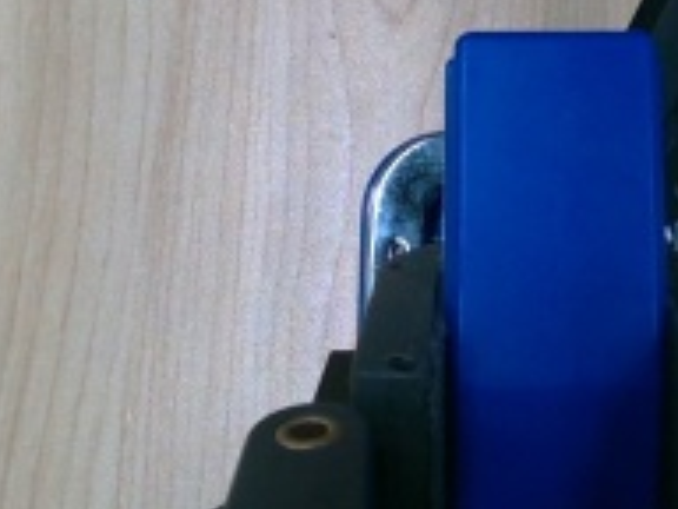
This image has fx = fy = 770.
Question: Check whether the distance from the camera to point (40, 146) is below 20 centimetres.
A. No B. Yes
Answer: B. Yes

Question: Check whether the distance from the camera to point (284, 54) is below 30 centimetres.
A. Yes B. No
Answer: A. Yes

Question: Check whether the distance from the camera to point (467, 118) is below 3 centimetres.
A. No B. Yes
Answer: A. No

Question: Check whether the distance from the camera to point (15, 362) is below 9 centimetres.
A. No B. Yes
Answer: A. No

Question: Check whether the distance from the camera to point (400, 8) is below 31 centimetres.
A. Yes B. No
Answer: A. Yes

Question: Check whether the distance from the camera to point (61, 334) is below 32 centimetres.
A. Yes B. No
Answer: A. Yes

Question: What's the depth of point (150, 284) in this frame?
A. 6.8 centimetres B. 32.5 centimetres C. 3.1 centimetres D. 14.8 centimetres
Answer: D. 14.8 centimetres

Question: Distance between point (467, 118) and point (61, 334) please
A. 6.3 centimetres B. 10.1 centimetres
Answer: B. 10.1 centimetres

